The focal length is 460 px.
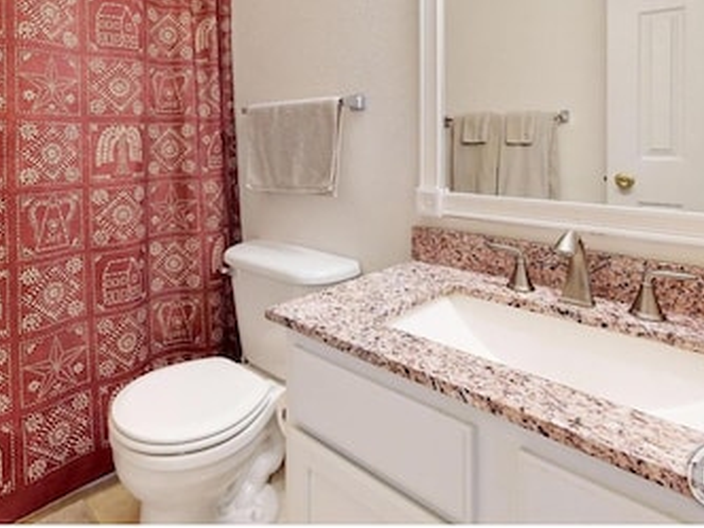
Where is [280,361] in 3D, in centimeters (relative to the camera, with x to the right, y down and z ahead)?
(-23, 28, 140)

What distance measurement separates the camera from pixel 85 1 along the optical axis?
114cm

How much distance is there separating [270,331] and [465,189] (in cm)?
68

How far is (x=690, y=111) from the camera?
3.08ft

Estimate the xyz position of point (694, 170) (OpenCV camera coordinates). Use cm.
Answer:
(60, -18, 96)

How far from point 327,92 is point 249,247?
558mm

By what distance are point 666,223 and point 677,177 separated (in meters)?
0.09

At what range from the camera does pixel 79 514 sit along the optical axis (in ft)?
4.32

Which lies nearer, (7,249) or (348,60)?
(7,249)

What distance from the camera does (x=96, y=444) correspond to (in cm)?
136

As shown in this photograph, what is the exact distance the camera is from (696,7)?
900mm

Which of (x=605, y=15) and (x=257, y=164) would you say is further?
(x=257, y=164)

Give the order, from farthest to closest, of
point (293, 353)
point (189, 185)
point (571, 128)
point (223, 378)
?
point (189, 185) → point (223, 378) → point (571, 128) → point (293, 353)

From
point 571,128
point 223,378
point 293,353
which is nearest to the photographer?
point 293,353

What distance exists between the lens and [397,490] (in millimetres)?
790

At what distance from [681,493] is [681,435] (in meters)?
0.08

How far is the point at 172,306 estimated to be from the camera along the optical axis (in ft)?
4.98

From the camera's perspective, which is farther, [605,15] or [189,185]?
[189,185]

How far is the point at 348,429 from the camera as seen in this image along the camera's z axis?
82 centimetres

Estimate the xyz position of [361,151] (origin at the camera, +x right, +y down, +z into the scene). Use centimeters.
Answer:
(1, -33, 133)

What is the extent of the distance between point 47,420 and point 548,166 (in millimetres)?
1440

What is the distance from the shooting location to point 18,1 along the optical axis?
985 mm

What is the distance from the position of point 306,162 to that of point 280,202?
0.22m
